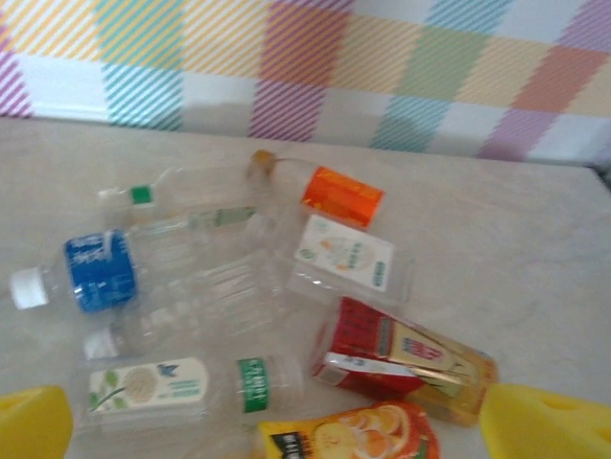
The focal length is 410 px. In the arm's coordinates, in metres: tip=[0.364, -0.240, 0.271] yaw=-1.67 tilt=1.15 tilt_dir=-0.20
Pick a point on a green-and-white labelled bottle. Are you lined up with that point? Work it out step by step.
Green-and-white labelled bottle: pixel (174, 387)
Spot straight below the gripper: below the picture
Gap right in the picture ≈ -0.028 m
Gap up in the picture ≈ 0.075 m
Picture right, in the arm's axes = (cos(yaw), sin(yaw)) = (cos(-1.67), sin(-1.67)) = (-0.099, -0.995)
Picture up, in the arm's axes = (-sin(yaw), cos(yaw)) = (0.995, -0.099)
Move = gap right * picture right + gap up * picture up = -0.028 * (-0.099, -0.995) + 0.075 * (0.995, -0.099) = (0.077, 0.020) m
New position = tip + move = (0.364, -0.240) + (0.077, 0.020) = (0.441, -0.220) m
Length of the move = sqrt(0.077^2 + 0.020^2) = 0.080 m
Lined up (within 0.02 m)? 0.080 >= 0.02, so no
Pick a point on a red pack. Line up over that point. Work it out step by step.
Red pack: pixel (403, 356)
Spot straight below the gripper: below the picture
Gap right in the picture ≈ 0.141 m
Gap up in the picture ≈ 0.107 m
Picture right, in the arm's axes = (cos(yaw), sin(yaw)) = (cos(-1.67), sin(-1.67)) = (-0.099, -0.995)
Picture up, in the arm's axes = (-sin(yaw), cos(yaw)) = (0.995, -0.099)
Move = gap right * picture right + gap up * picture up = 0.141 * (-0.099, -0.995) + 0.107 * (0.995, -0.099) = (0.093, -0.151) m
New position = tip + move = (0.364, -0.240) + (0.093, -0.151) = (0.457, -0.391) m
Length of the move = sqrt(0.093^2 + (-0.151)^2) = 0.177 m
Already lined up (within 0.02 m)? 0.177 >= 0.02, so no
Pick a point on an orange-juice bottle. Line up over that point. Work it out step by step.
Orange-juice bottle: pixel (351, 455)
Spot straight below the gripper: below the picture
Gap right in the picture ≈ 0.093 m
Gap up in the picture ≈ 0.036 m
Picture right, in the arm's axes = (cos(yaw), sin(yaw)) = (cos(-1.67), sin(-1.67)) = (-0.099, -0.995)
Picture up, in the arm's axes = (-sin(yaw), cos(yaw)) = (0.995, -0.099)
Move = gap right * picture right + gap up * picture up = 0.093 * (-0.099, -0.995) + 0.036 * (0.995, -0.099) = (0.027, -0.096) m
New position = tip + move = (0.364, -0.240) + (0.027, -0.096) = (0.391, -0.336) m
Length of the move = sqrt(0.027^2 + (-0.096)^2) = 0.100 m
Already lined up (within 0.02 m)? 0.100 >= 0.02, so no
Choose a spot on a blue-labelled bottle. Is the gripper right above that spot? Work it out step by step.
Blue-labelled bottle: pixel (100, 271)
Spot straight below the gripper: below the picture
Gap right in the picture ≈ -0.096 m
Gap up in the picture ≈ 0.159 m
Picture right, in the arm's axes = (cos(yaw), sin(yaw)) = (cos(-1.67), sin(-1.67)) = (-0.099, -0.995)
Picture up, in the arm's axes = (-sin(yaw), cos(yaw)) = (0.995, -0.099)
Move = gap right * picture right + gap up * picture up = -0.096 * (-0.099, -0.995) + 0.159 * (0.995, -0.099) = (0.168, 0.080) m
New position = tip + move = (0.364, -0.240) + (0.168, 0.080) = (0.532, -0.160) m
Length of the move = sqrt(0.168^2 + 0.080^2) = 0.186 m
Lined up (within 0.02 m)? 0.186 >= 0.02, so no
